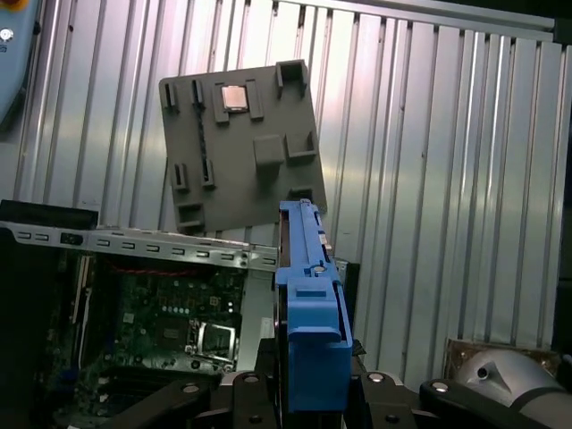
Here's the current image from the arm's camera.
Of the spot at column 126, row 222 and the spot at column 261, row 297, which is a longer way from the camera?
The spot at column 126, row 222.
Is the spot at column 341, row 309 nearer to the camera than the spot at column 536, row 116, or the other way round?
The spot at column 341, row 309.
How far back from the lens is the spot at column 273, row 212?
About 0.490 m.
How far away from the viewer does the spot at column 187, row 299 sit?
About 0.467 m.
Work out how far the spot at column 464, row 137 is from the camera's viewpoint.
About 0.520 m.
